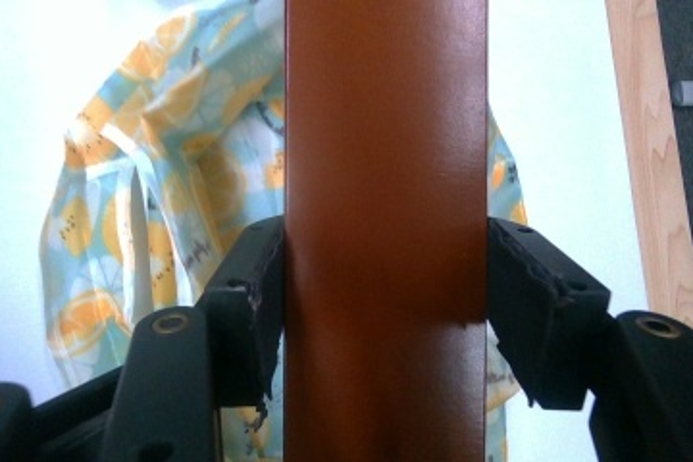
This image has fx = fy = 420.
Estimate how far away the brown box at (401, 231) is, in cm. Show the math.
Real span ~ 4.0 cm
Edges: (287, 231), (486, 231)
Span in pixels = 486 - 287 = 199 px
Distance = focal length * real span / span in pixels = 420 * 4.0 / 199 = 8.4 cm
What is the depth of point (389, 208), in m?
0.08
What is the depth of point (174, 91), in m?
0.17
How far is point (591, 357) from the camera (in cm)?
7.0
